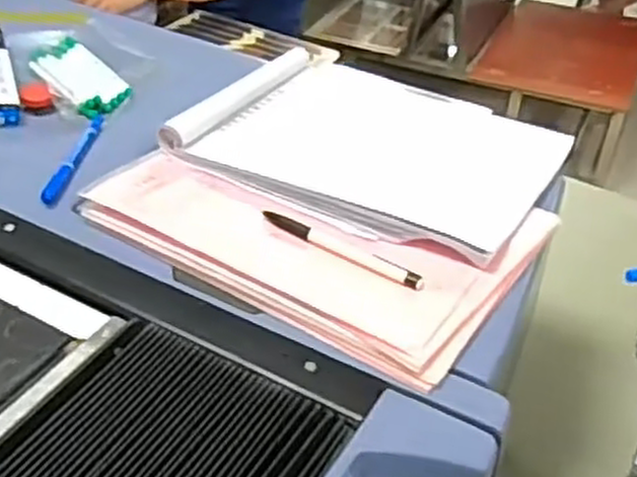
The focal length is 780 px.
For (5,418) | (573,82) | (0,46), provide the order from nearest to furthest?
1. (5,418)
2. (0,46)
3. (573,82)

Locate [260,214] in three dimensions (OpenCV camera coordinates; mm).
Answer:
(-46, -19, 612)

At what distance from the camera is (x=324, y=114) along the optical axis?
767mm

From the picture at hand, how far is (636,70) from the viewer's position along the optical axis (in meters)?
2.35

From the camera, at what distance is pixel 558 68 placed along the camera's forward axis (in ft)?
7.77

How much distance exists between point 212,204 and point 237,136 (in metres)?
0.11

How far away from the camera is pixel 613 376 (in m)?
0.78

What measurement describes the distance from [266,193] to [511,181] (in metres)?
0.21

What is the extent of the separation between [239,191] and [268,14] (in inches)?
47.34

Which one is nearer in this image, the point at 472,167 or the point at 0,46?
the point at 472,167

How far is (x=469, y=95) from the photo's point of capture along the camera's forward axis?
243.2 cm

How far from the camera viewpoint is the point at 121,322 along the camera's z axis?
543 mm

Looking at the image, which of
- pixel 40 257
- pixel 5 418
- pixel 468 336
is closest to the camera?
pixel 5 418

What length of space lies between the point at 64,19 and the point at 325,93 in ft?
1.17

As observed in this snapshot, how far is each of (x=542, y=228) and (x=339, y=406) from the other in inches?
9.65

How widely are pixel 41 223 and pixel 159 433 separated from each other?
245 mm

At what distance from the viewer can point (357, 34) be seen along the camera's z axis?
276.4cm

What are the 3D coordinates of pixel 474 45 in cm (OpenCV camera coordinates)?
(49.4, -61.5, 249.1)

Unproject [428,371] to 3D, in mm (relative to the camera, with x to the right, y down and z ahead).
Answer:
(70, 84, 498)

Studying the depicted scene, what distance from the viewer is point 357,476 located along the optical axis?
46.5 centimetres

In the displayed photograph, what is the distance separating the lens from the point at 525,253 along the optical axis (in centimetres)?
59.3

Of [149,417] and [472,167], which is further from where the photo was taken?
[472,167]
